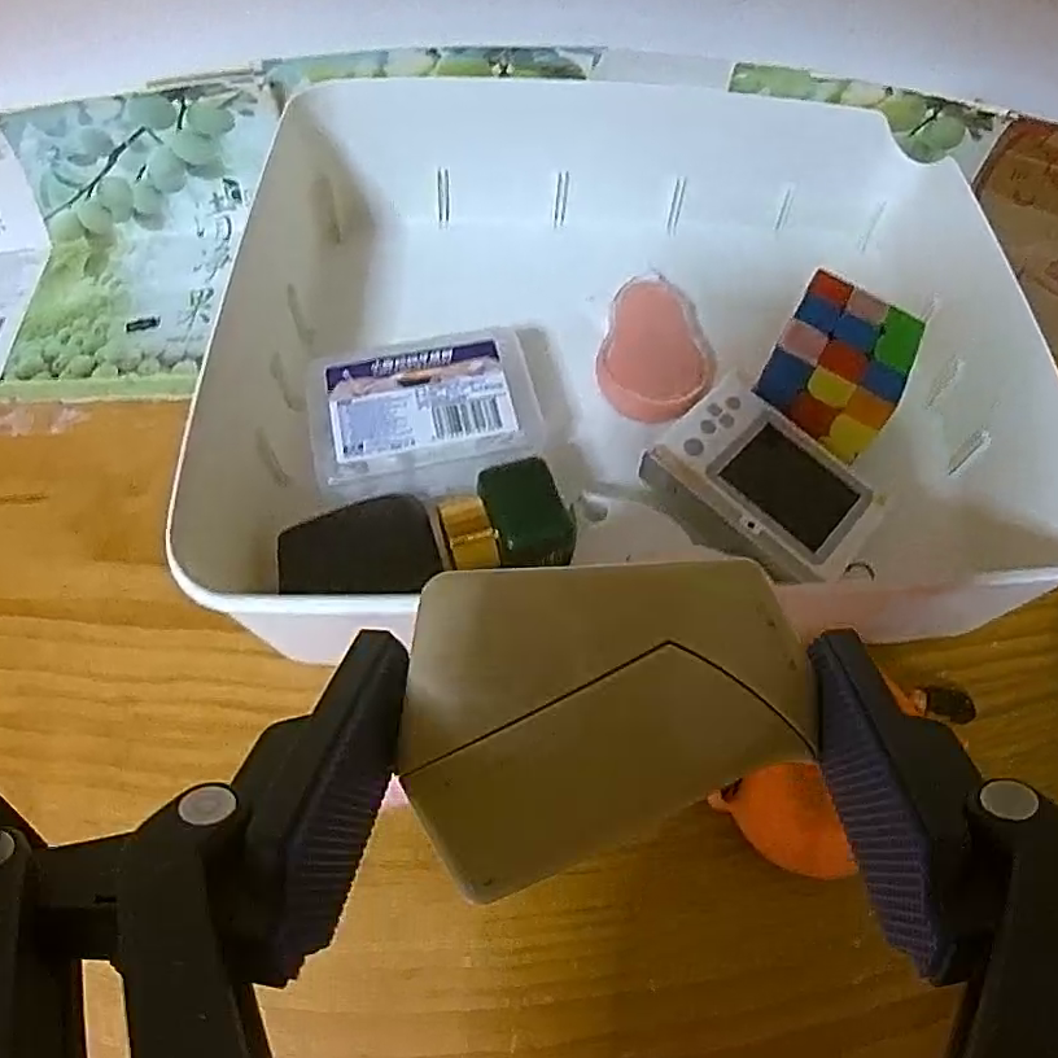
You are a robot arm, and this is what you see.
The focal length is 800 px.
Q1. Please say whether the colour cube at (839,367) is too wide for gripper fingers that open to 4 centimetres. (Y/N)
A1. Y

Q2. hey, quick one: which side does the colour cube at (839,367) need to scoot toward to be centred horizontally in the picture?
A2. left

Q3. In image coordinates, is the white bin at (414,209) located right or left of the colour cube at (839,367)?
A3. left

